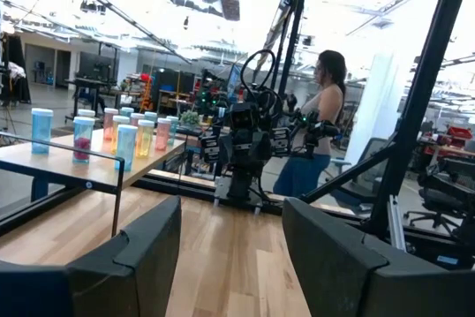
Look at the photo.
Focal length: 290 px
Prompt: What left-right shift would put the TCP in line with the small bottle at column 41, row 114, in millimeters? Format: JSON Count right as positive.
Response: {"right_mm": -239}

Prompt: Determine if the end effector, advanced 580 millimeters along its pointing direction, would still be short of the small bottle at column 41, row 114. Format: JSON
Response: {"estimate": false}

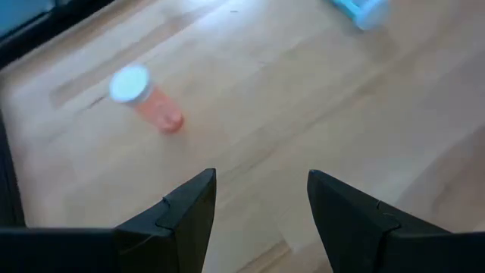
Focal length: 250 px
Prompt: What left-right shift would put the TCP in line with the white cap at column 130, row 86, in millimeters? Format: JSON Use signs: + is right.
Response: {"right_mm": -80}

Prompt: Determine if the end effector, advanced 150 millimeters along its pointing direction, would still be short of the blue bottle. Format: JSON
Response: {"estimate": false}

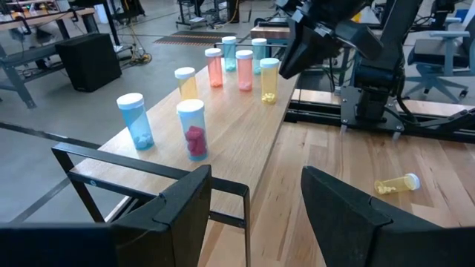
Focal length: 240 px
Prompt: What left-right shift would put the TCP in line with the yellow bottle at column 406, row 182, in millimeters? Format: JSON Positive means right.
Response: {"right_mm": 258}

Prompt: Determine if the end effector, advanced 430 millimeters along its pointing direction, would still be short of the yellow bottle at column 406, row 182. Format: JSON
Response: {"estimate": false}

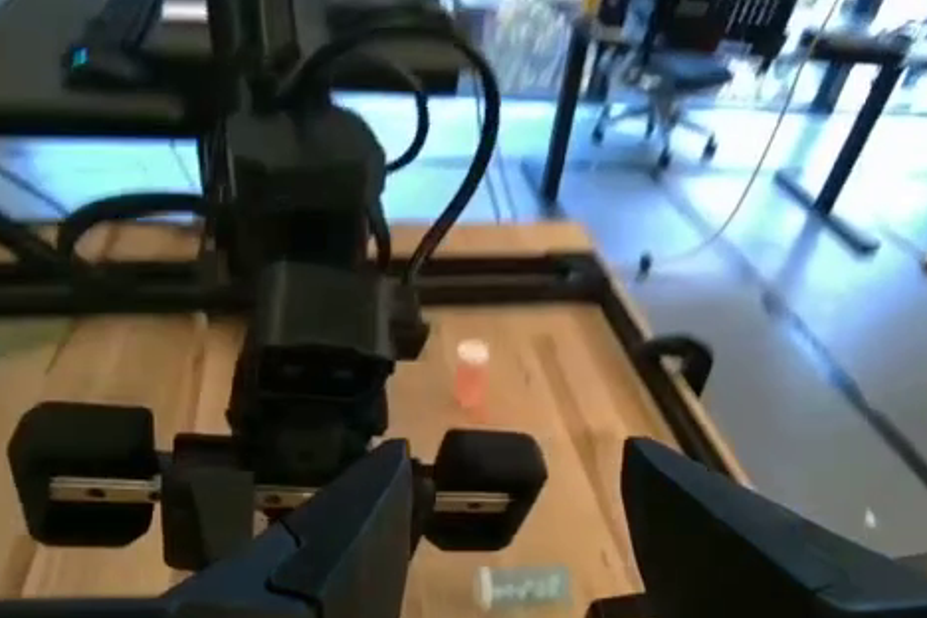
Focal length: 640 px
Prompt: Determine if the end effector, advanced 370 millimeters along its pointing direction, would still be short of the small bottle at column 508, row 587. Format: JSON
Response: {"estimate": false}

